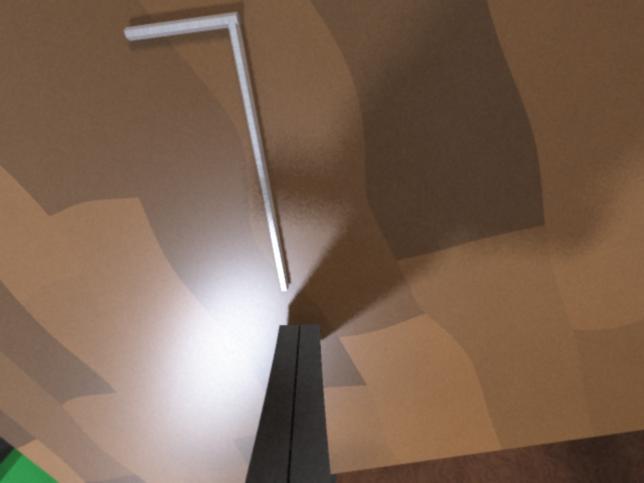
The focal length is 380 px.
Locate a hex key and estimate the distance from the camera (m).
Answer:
(248, 99), 0.100 m

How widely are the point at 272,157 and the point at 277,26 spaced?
0.033 m

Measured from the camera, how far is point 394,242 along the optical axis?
0.388 feet

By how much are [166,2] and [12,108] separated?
0.060 metres

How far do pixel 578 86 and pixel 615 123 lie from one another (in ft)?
0.047

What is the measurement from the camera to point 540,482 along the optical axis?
0.451 m

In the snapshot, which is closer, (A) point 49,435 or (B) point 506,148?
(B) point 506,148

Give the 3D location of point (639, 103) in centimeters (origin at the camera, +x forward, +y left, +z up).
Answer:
(9.1, -7.7, 3.4)

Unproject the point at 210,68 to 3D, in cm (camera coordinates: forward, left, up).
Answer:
(10.0, 2.9, 4.6)

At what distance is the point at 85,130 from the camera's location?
112 mm

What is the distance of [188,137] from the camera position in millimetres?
110

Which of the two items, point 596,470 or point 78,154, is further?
point 596,470

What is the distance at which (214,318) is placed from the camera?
144 mm

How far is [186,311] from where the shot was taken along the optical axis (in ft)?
0.472

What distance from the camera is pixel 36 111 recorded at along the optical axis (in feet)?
0.365

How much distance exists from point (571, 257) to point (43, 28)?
6.35 inches

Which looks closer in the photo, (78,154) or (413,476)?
(78,154)

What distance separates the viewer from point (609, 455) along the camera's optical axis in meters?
0.444
